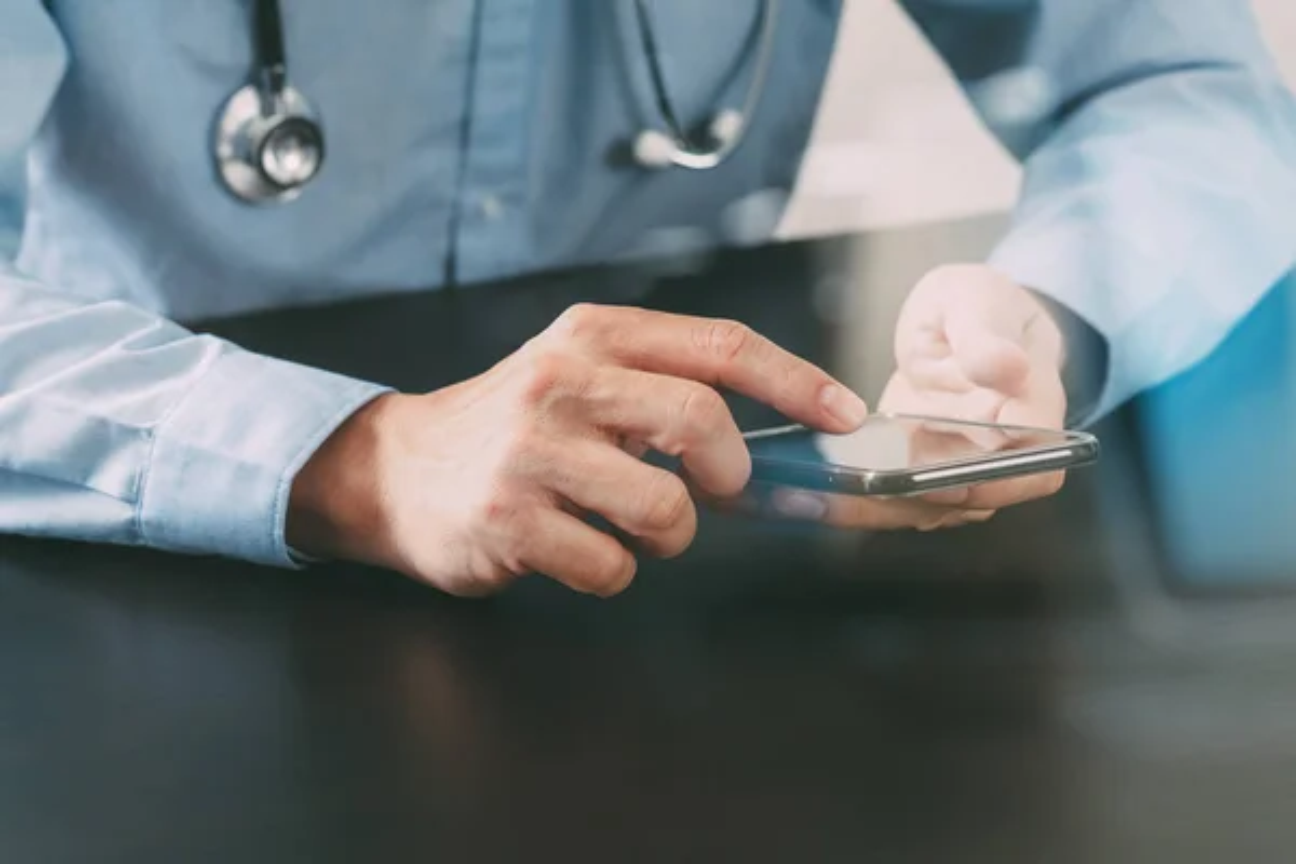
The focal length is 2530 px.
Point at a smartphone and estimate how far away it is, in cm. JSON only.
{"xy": [910, 454], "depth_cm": 83.8}
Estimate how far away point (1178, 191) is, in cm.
110.7
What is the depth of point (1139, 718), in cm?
75.7
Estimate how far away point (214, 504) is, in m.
0.884
